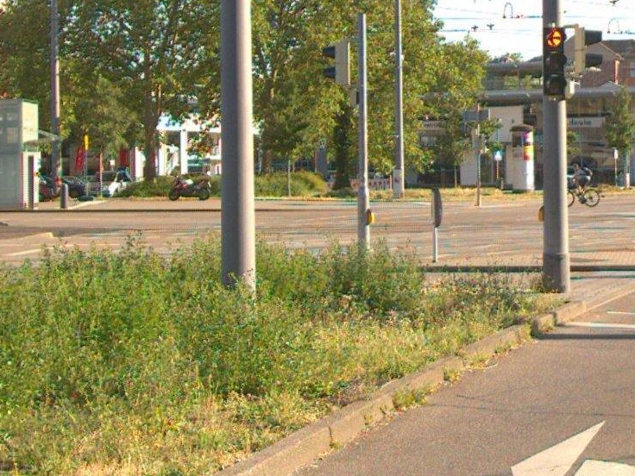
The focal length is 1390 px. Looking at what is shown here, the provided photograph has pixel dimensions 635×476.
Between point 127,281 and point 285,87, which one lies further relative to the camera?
point 285,87

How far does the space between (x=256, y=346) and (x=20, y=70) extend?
64.3 meters

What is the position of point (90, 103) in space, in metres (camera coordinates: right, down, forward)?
(-11.23, -6.38, 70.02)

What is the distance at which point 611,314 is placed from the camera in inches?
569

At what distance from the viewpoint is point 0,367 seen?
26.3ft

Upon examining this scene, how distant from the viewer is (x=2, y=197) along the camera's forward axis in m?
56.9

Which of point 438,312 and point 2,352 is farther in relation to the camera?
point 438,312

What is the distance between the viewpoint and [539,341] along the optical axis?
12190mm

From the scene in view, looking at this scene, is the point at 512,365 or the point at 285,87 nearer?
the point at 512,365

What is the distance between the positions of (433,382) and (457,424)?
903 mm

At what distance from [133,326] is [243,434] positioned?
120 inches

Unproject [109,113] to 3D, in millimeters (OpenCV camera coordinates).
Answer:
(-10139, -5830, 68956)

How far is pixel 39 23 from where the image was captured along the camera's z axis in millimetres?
75833

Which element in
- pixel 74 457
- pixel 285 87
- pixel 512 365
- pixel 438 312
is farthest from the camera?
pixel 285 87

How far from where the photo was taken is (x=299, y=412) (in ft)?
26.4

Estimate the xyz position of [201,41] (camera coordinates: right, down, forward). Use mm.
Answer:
(-6180, -9975, 74698)

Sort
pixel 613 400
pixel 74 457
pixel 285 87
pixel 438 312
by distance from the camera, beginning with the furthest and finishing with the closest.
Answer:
pixel 285 87, pixel 438 312, pixel 613 400, pixel 74 457

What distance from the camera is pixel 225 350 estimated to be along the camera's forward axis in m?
8.84

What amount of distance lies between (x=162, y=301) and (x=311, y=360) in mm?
1690

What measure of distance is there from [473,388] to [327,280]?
4.32m

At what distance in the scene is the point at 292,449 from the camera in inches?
274

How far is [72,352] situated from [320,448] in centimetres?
224

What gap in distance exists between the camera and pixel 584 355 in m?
11.2
